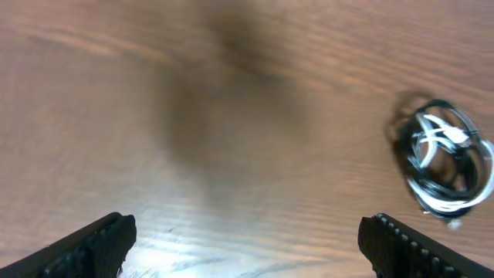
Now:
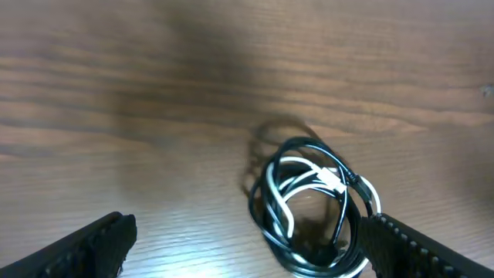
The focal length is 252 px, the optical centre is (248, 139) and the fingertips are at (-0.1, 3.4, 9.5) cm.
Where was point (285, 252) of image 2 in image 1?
[422, 176]
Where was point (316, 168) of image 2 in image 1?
[446, 127]
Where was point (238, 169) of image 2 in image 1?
[384, 118]
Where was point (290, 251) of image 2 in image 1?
[425, 176]
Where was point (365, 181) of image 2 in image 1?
[484, 143]
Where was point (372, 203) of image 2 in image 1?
[487, 159]
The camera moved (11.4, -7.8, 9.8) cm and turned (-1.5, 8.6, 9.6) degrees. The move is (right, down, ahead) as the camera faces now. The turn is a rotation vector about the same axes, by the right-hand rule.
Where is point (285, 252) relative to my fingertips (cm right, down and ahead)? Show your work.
Match in image 1: (422, 176)
Lens distortion: small
Corrected for the turn = (422, 176) rotated by (1.5, -8.6, -9.6) degrees = (374, 143)
Shift in y = 143 - 252 = -109 px
Pixels from centre = 143 - 139 = 4 px
Depth = (focal length * move down - pixels from centre * move ahead) / shift = (252 * (-7.8) - 4 * 9.8) / (-109) = (-1965.6 - 39.2) / (-109) = -2004.8 / (-109) = 18.4 cm
Right of the camera = (x - centre x) * depth / focal length = (285 - 248) * 18.4 / 252 = 2.7 cm
Down from the camera = (y - centre y) * depth / focal length = (252 - 139) * 18.4 / 252 = 8.3 cm
Offset = (right, down, depth) - fingertips = (2.7, 8.3, 18.4) - (-0.1, 3.4, 9.5) = (2.8, 4.9, 8.9) cm
Between the fingers? no
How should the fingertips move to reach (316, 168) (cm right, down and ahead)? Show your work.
Match in image 1: (446, 127)
Lens distortion: small
Corrected for the turn = (446, 127) rotated by (1.5, -8.6, -9.6) degrees = (387, 95)
Shift in y = 95 - 168 = -73 px
Pixels from centre = 95 - 139 = -44 px
Depth = (focal length * move down - pixels from centre * move ahead) / shift = (252 * (-7.8) - (-44) * 9.8) / (-73) = (-1965.6 - (-431.2)) / (-73) = -1534.4 / (-73) = 21.0 cm
Right of the camera = (x - centre x) * depth / focal length = (316 - 248) * 21.0 / 252 = 5.7 cm
Down from the camera = (y - centre y) * depth / focal length = (168 - 139) * 21.0 / 252 = 2.4 cm
Offset = (right, down, depth) - fingertips = (5.7, 2.4, 21.0) - (-0.1, 3.4, 9.5) = (5.8, -1.0, 11.5) cm
Between the fingers? no
